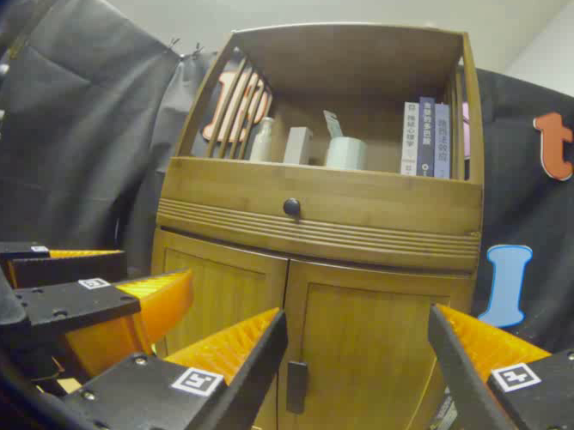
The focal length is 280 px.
[request] So how far away from us is the point at <465, 259> in this picture? No need to be exact.
[reply] The camera is separated from the point at <465, 259> by 30 centimeters.
[request] What's the distance to the point at <164, 216> from the camera position? No need to be exact.
[reply] The point at <164, 216> is at a depth of 45 centimeters.
[request] ok so the point at <137, 94> and the point at <198, 263>, which one is further away from the camera in this shot
[reply] In this photo, of the point at <137, 94> and the point at <198, 263>, the more distant one is the point at <137, 94>.
[request] Calculate the distance from the point at <465, 259> to the point at <198, 263>. No need to be exact.
[reply] The estimated distance from the point at <198, 263> to the point at <465, 259> is 39 centimeters.
[request] which is nearer, the point at <270, 32> or the point at <335, 261>
[reply] Weighing the point at <270, 32> against the point at <335, 261> for camera distance, the nearer is the point at <335, 261>.
[request] The point at <344, 307> is how far from the camera? No need to be exact.
[reply] From the viewpoint of this photo, the point at <344, 307> is 34 centimeters away.
